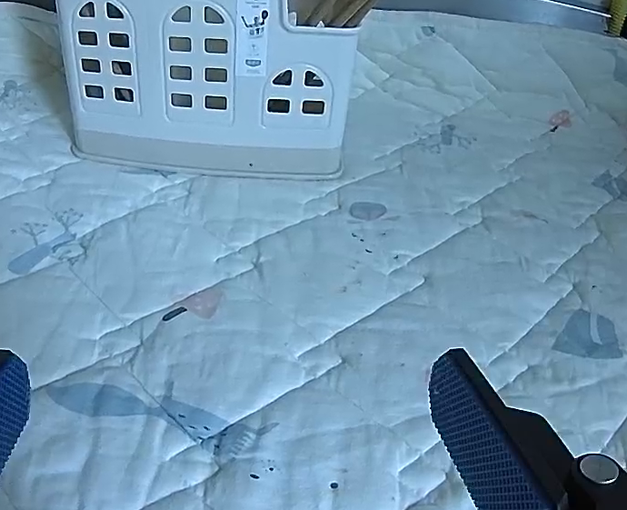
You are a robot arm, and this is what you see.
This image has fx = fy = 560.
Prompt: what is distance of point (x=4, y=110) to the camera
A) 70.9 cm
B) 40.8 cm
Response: B

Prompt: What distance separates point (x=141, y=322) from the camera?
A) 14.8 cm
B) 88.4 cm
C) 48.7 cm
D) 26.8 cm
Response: D

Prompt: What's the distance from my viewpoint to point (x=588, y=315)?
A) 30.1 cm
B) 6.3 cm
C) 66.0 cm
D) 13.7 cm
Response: A

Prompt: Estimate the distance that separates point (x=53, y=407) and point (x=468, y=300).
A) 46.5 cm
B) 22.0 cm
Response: B

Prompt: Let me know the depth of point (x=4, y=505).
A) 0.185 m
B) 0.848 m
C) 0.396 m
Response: A

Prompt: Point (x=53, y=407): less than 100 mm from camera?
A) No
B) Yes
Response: A

